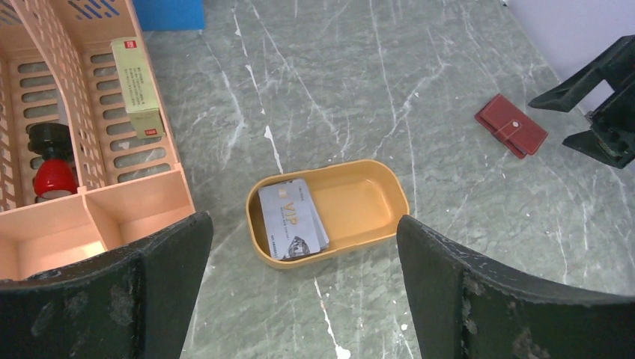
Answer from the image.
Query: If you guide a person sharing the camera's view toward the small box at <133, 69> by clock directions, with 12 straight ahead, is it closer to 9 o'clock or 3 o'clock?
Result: 9 o'clock
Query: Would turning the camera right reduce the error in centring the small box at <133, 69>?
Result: No
